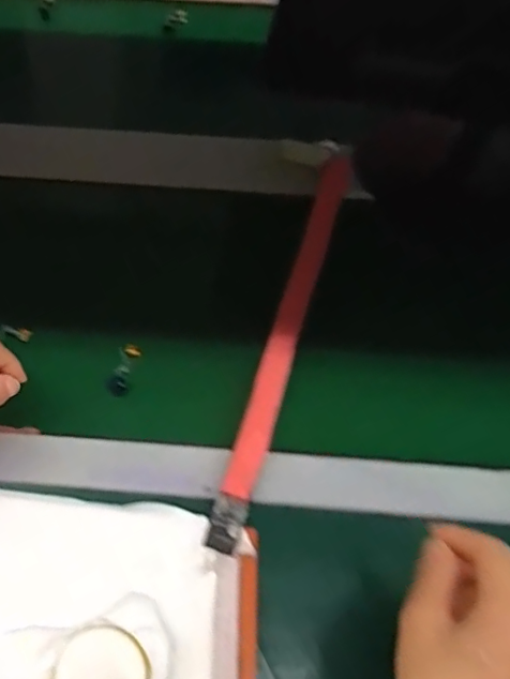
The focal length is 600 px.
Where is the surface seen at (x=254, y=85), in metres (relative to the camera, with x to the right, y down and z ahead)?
(-0.011, -0.282, 0.700)

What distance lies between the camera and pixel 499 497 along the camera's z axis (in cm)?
49.9

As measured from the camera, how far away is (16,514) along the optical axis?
40.1 cm

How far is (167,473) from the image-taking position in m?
0.45

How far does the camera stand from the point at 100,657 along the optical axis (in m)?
0.34

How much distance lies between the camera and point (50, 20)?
33.29 inches

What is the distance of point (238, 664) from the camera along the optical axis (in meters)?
0.38

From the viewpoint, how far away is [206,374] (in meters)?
0.51

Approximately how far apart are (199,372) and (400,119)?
379mm

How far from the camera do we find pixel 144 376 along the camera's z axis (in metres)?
0.51

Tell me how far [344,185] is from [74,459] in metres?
0.40

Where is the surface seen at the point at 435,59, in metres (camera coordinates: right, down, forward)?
(0.163, -0.272, 0.655)

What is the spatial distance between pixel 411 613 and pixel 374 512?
0.400 ft

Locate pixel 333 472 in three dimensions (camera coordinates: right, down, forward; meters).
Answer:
(0.054, 0.106, 0.484)

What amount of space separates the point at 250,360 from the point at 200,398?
5.5cm

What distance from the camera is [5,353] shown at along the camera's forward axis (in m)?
0.39
